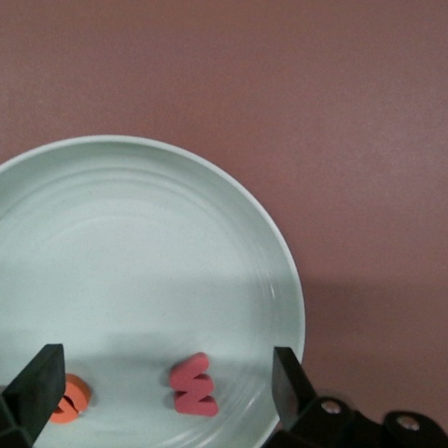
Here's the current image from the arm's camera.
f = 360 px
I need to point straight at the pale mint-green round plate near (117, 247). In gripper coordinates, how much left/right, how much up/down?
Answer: 32 millimetres left; 43 millimetres up
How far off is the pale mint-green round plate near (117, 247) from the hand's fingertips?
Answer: 69 millimetres
